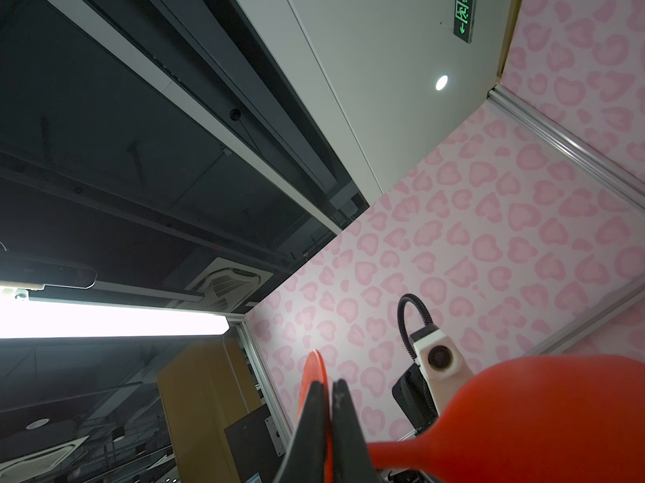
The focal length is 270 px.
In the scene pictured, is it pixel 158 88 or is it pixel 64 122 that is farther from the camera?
pixel 64 122

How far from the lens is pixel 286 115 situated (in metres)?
2.364

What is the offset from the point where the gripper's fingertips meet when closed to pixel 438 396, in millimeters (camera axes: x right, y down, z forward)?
(106, 82, 152)

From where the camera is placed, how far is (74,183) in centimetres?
169.1

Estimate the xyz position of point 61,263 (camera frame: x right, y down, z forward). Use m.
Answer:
(-0.388, 0.031, 0.405)

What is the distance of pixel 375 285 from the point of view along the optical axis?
81.0 cm

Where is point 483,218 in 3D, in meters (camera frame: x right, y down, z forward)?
(0.439, -0.058, 0.732)

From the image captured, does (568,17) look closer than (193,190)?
Yes

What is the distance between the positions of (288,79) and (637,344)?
1.790m

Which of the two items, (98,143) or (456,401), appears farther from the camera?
(98,143)

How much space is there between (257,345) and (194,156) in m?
2.148

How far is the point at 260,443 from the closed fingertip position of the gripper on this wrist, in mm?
978

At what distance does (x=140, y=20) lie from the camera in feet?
5.437

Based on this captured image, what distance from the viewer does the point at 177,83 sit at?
131.9 centimetres

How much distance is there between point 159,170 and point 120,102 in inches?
23.39

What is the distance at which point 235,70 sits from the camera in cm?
189.9

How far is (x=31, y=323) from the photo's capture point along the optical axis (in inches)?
17.10

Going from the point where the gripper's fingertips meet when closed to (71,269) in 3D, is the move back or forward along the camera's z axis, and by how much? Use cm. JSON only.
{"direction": "forward", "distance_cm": 31.9}

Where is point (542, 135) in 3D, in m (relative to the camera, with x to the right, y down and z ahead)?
(0.575, -0.258, 0.701)

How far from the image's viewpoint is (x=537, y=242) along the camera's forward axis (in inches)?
26.30

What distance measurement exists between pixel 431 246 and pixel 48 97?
2.420 meters

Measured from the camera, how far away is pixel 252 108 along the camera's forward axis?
2164 millimetres

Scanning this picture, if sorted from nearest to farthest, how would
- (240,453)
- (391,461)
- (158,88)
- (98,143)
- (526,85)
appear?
(391,461) → (526,85) → (240,453) → (158,88) → (98,143)

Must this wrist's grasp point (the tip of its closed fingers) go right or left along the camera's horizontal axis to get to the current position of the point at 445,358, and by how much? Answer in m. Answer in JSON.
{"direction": "right", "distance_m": 0.111}

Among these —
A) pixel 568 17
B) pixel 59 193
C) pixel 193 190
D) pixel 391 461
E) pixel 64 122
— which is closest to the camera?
pixel 391 461

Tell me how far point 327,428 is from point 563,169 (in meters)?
0.886
